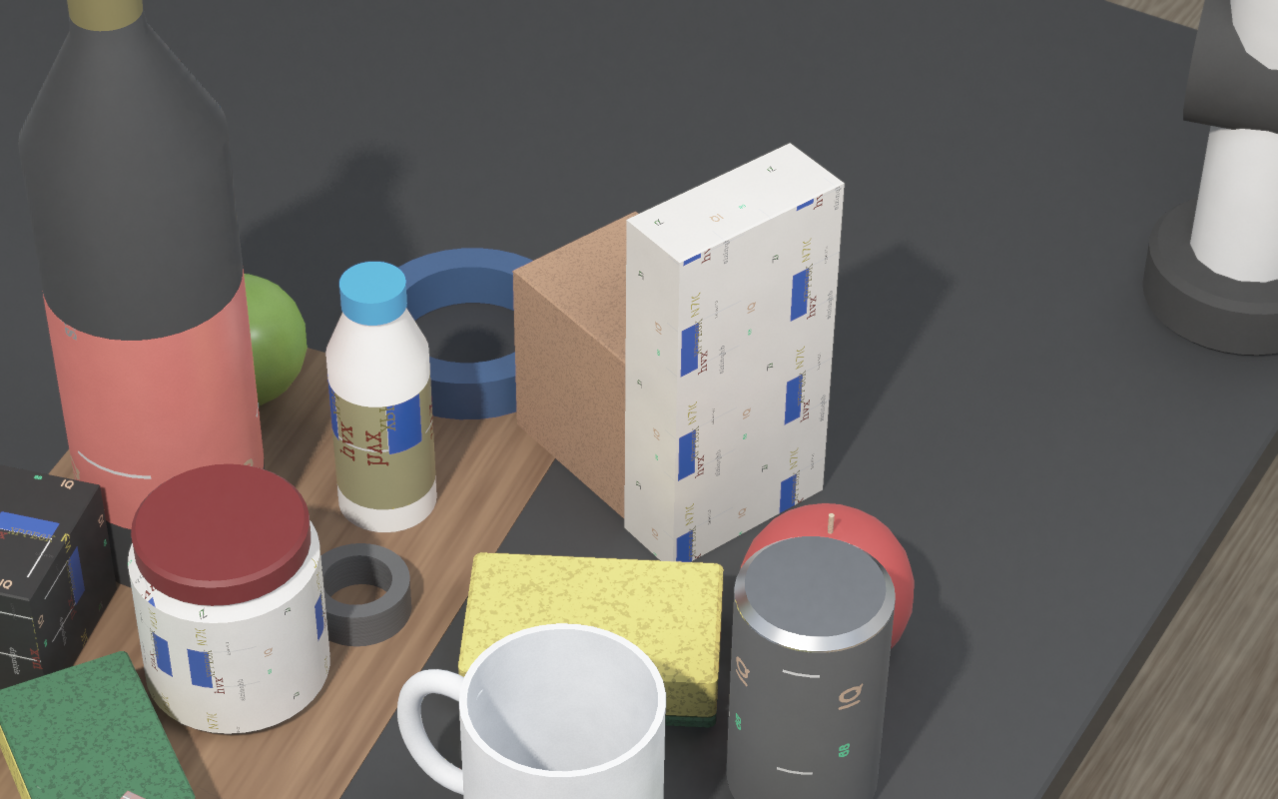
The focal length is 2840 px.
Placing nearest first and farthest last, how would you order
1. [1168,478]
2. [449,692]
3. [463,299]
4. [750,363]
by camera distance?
[449,692]
[750,363]
[1168,478]
[463,299]

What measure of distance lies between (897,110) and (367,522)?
44.2cm

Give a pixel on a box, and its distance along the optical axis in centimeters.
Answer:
[729, 353], 127.3 centimeters

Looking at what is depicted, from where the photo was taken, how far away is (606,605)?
4.196 feet

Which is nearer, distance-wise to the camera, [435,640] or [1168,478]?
[435,640]

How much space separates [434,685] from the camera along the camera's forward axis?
3.841ft

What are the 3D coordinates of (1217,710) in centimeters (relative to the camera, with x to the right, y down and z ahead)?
(46.6, 25.0, 228.5)

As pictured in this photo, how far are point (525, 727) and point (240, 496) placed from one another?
16.1 centimetres

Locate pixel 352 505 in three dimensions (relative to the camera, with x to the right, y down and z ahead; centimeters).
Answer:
(-13.6, 5.1, 135.3)

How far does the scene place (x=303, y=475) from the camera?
1.386 metres

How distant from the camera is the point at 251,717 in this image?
124.9 cm

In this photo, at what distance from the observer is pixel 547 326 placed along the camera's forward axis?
1.344m

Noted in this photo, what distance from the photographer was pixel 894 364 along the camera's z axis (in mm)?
1453

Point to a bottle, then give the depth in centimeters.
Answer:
[380, 403], 130.3 centimeters

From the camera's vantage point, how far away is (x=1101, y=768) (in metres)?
2.238

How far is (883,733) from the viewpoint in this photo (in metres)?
1.266

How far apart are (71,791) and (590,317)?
32.4 cm

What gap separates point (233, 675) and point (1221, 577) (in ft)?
4.417

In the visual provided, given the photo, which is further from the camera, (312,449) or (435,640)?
(312,449)
